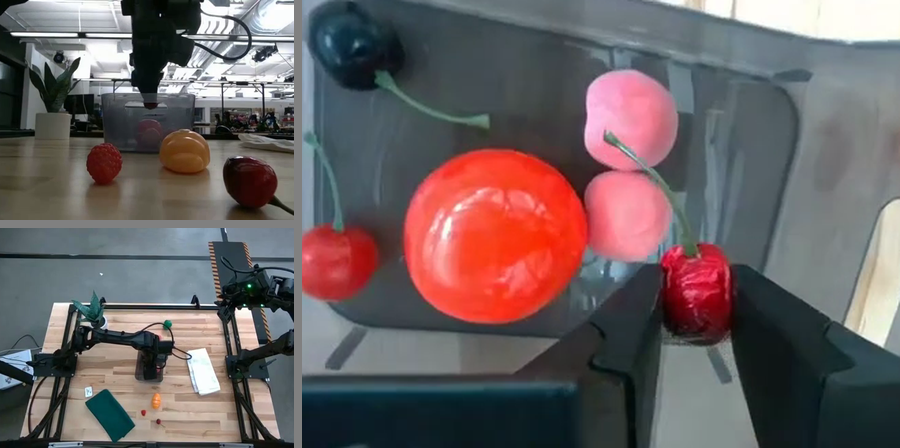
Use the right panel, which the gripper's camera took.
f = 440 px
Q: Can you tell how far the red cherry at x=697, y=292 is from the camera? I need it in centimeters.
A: 9.4 centimeters.
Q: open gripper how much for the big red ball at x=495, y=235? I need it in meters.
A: 0.051 meters.
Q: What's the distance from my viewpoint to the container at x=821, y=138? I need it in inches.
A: 7.4 inches.
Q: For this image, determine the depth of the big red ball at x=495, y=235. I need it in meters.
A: 0.122 meters.
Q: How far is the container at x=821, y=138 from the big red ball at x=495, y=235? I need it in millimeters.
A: 136 millimeters.
